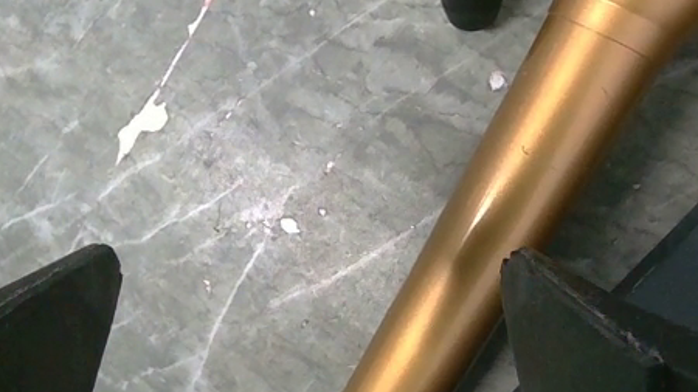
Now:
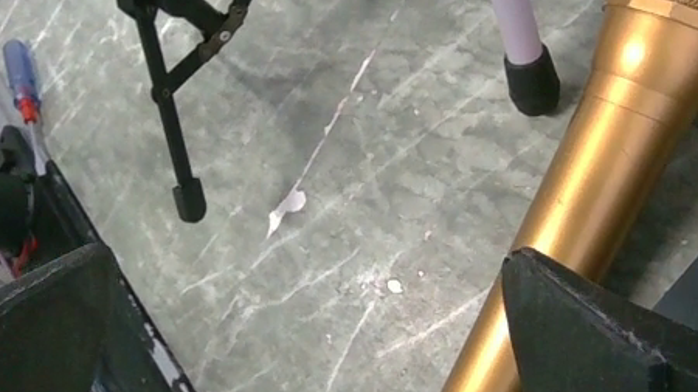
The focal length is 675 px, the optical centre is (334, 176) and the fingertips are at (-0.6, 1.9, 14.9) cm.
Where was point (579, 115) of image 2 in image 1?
[544, 39]
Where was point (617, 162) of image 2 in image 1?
[587, 100]
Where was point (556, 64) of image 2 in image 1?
out of view
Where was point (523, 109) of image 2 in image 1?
[456, 21]
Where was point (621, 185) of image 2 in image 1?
[592, 128]
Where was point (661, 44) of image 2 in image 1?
out of view
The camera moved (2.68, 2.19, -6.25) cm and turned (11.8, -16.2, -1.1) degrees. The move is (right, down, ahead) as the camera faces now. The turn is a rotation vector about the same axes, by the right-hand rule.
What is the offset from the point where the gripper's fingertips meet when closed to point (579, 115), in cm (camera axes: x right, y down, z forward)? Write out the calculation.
In image 1: (544, 39)
Lens distortion: small
Corrected for the turn = (544, 39) rotated by (-11.8, 16.2, 1.1) degrees = (775, 178)
Disparity in x = 775 - 579 = 196 px
Pixels from centre = 775 - 334 = 441 px
Depth = (focal length × move right - pixels from centre × move ahead) / disparity = (675 × 2.68 - 441 × (-6.25)) / 196 = (1809 - (-2756.25)) / 196 = 4565.25 / 196 = 23.3 cm
Right of the camera = (x - centre x) × depth / focal length = (579 - 334) × 23.3 / 675 = 8.5 cm
Down from the camera = (y - centre y) × depth / focal length = (115 - 176) × 23.3 / 675 = -2.1 cm
From the fingertips = (right, down, depth) - fingertips = (8.5, -2.1, 23.3) - (-0.6, 1.9, 14.9) = (9.1, -4.0, 8.4) cm
Between the fingers? no
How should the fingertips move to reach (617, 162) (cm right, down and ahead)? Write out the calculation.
In image 1: (587, 100)
Lens distortion: small
Corrected for the turn = (587, 100) rotated by (-11.8, 16.2, 1.1) degrees = (838, 247)
Disparity in x = 838 - 617 = 221 px
Pixels from centre = 838 - 334 = 504 px
Depth = (focal length × move right - pixels from centre × move ahead) / disparity = (675 × 2.68 - 504 × (-6.25)) / 221 = (1809 - (-3150)) / 221 = 4959 / 221 = 22.4 cm
Right of the camera = (x - centre x) × depth / focal length = (617 - 334) × 22.4 / 675 = 9.4 cm
Down from the camera = (y - centre y) × depth / focal length = (162 - 176) × 22.4 / 675 = -0.5 cm
From the fingertips = (right, down, depth) - fingertips = (9.4, -0.5, 22.4) - (-0.6, 1.9, 14.9) = (10.0, -2.4, 7.5) cm
Between the fingers? no
